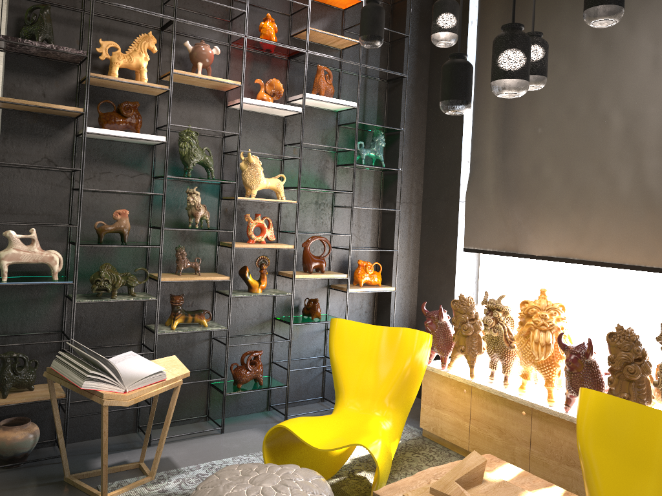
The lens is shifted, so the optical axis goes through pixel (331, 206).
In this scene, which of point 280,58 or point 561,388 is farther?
point 280,58

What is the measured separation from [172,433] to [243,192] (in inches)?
68.5

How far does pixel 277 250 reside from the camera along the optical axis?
442cm

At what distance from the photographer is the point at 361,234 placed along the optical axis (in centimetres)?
489

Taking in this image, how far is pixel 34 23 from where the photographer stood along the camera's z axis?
331 centimetres

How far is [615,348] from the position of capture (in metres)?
2.86

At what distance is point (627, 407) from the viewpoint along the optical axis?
2.20 metres

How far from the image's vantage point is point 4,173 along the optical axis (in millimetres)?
3387

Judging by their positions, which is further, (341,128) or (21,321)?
(341,128)

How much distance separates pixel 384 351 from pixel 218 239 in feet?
4.87

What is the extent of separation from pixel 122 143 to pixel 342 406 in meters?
2.18

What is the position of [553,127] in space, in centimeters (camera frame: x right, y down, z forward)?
(154, -55, 397)

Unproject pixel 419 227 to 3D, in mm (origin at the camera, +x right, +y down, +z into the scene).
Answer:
(780, 179, 5019)

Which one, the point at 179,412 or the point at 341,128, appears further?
the point at 341,128

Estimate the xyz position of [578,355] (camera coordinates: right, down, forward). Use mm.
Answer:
(1299, 783, 3004)

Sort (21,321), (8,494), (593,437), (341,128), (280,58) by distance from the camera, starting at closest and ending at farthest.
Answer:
(593,437)
(8,494)
(21,321)
(280,58)
(341,128)

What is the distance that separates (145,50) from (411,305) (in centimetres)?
296

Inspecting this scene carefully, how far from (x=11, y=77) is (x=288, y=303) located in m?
2.45

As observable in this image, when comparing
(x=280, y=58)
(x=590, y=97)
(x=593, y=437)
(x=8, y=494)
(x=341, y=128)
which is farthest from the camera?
(x=341, y=128)

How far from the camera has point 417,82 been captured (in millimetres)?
4970

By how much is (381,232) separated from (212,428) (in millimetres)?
2097

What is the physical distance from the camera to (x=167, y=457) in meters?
3.49

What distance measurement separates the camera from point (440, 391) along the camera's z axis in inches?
153
